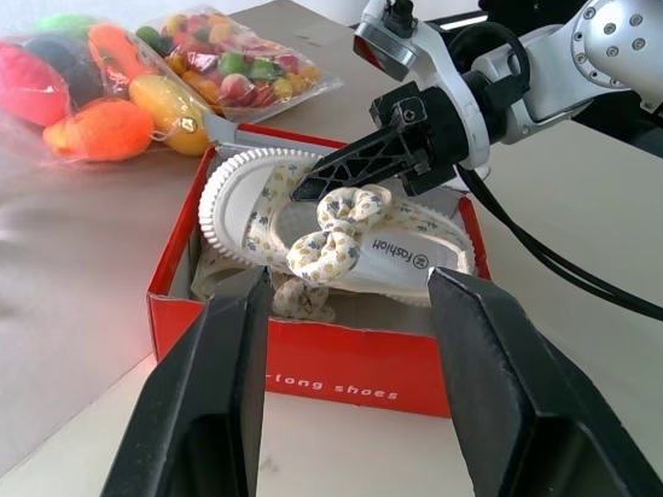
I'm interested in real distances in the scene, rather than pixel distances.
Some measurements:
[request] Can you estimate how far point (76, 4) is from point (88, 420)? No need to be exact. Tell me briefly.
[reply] They're about 0.54 m apart.
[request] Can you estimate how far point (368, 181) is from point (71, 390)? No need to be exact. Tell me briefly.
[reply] They're about 0.20 m apart.
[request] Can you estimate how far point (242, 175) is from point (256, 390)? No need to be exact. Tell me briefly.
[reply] They're about 0.19 m apart.
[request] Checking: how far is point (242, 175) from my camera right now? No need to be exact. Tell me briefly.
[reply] 0.25 m or so.
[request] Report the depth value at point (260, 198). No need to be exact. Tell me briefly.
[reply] The depth is 0.26 m.
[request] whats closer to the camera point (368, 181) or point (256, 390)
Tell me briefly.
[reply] Going with point (256, 390).
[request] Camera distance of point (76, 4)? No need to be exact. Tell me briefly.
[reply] 0.57 m or so.
